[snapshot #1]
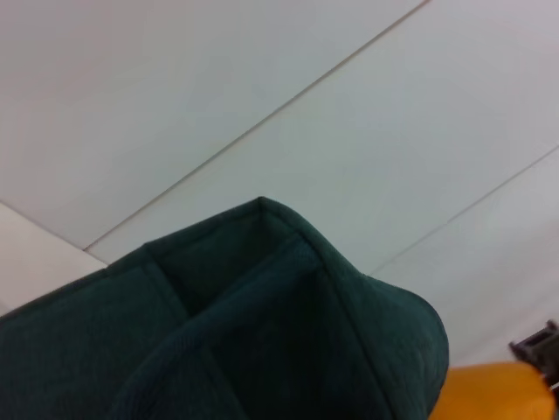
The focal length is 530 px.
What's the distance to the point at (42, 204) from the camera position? 0.440 meters
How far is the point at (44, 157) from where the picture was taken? 0.409 meters
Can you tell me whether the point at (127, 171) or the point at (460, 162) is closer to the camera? the point at (127, 171)
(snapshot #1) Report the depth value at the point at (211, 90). 0.424 meters
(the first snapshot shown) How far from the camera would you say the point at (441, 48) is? 0.497 meters
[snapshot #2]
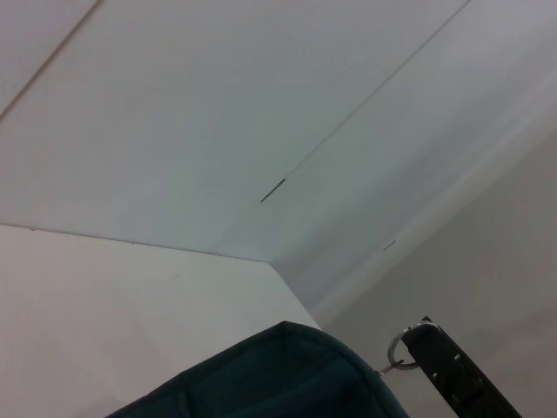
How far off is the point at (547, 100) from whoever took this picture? 1.159 meters
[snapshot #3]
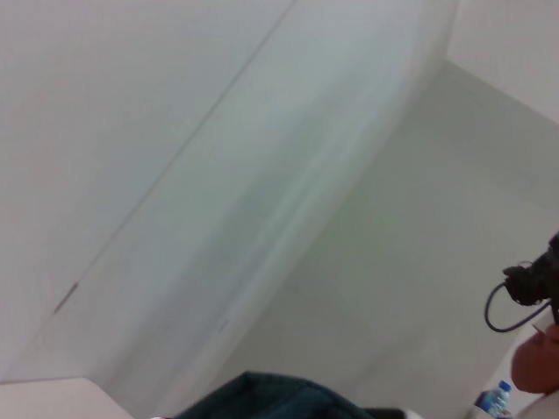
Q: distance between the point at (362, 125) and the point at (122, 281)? 0.786 meters
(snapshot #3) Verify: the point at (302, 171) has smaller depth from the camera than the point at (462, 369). yes
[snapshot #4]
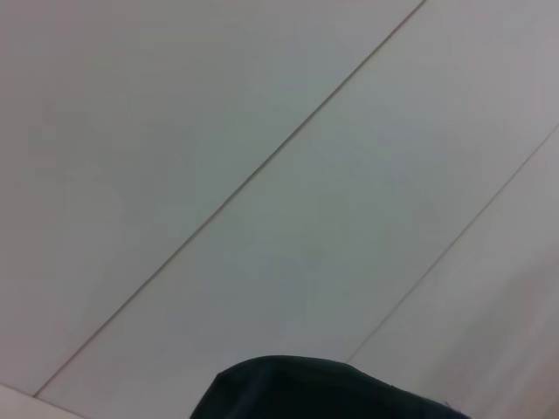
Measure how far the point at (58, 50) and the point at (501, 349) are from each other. 1.021 meters
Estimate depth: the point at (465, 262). 0.827 meters
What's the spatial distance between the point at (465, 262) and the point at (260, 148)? 0.478 meters
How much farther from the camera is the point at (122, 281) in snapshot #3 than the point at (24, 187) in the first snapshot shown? 0.297 meters
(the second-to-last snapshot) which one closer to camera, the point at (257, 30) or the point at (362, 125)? the point at (257, 30)
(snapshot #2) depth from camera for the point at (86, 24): 0.319 meters
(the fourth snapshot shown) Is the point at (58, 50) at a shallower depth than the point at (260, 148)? yes
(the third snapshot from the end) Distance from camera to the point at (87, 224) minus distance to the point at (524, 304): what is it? -1.032 meters
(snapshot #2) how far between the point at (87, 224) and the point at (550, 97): 1.049 meters
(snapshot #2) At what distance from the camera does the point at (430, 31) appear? 0.585 meters
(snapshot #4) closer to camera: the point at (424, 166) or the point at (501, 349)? the point at (424, 166)
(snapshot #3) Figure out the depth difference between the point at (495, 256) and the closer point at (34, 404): 0.992 meters
